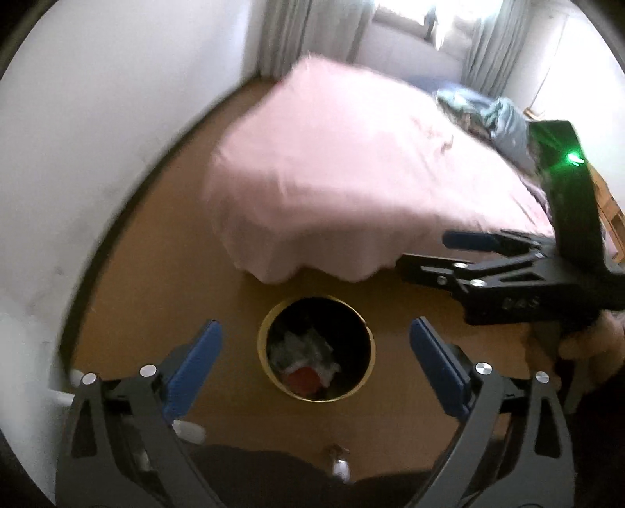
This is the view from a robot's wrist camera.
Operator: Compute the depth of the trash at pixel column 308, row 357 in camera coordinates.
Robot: About 0.596 meters from the camera.
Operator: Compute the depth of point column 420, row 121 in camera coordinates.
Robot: About 1.046 meters from the camera.
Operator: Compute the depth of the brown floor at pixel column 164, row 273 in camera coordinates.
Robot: About 0.709 meters from the camera.
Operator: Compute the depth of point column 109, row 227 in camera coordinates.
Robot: About 0.698 meters from the camera.
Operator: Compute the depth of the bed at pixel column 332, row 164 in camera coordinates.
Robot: About 0.547 meters from the camera.
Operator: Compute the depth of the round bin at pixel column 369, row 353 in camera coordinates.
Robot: About 0.474 meters from the camera.
